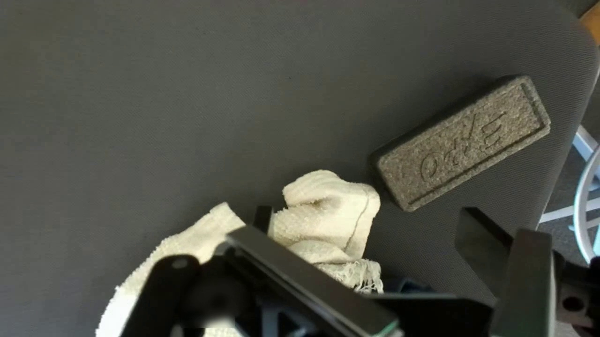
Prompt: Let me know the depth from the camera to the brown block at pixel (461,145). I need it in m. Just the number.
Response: 0.256

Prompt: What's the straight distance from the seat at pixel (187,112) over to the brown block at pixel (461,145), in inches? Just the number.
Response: 8.0

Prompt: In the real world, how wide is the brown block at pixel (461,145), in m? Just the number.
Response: 0.050

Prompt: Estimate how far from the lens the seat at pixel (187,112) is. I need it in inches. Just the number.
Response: 9.9

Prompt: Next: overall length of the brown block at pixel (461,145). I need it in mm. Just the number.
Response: 130

